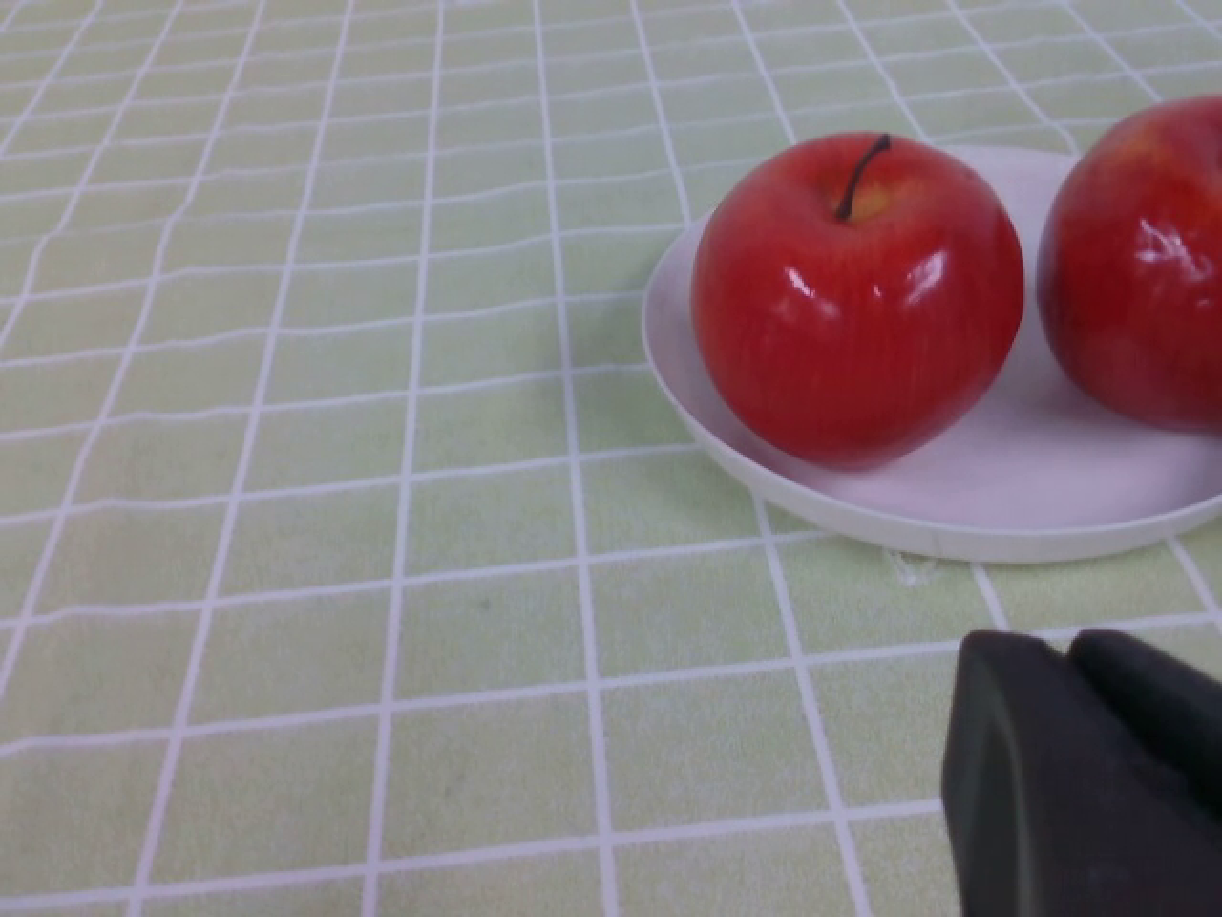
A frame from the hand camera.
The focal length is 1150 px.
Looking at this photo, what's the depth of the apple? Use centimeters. 26.2
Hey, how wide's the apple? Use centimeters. 8.1
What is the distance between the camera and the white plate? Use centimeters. 29.6
